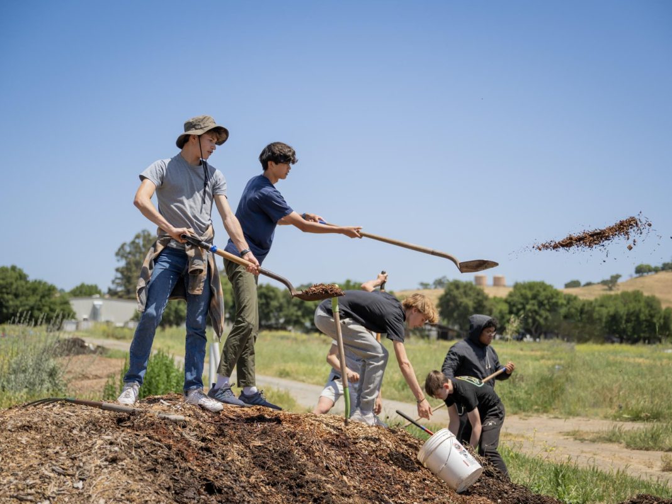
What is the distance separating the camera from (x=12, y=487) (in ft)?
11.5

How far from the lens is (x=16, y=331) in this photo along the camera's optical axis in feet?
36.2

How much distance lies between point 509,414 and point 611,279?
3470 mm

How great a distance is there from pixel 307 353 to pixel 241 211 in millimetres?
19806

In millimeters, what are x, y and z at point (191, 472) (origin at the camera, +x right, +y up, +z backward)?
(-801, -1220, -3921)

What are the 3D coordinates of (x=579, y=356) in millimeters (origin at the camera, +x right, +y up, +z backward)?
(7392, -3189, -21553)

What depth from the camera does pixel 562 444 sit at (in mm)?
10207

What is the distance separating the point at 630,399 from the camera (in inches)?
519

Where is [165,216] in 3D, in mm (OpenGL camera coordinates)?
(-1289, 270, -5377)

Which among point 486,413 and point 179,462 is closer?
point 179,462

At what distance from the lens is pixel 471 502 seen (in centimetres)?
475

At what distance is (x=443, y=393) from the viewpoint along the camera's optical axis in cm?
608

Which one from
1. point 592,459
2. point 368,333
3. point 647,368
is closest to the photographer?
point 368,333

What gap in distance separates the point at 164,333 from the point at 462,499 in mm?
31641

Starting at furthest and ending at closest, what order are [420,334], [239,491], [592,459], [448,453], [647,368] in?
1. [420,334]
2. [647,368]
3. [592,459]
4. [448,453]
5. [239,491]

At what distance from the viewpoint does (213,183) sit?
18.2 ft

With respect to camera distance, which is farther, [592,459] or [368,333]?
[592,459]

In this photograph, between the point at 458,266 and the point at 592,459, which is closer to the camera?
the point at 458,266

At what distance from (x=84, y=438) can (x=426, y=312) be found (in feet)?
10.8

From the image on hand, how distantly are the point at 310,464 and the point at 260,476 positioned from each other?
0.42 meters

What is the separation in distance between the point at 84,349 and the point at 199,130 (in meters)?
14.2

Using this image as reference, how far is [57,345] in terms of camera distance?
10.1 meters

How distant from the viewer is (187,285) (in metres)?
5.28
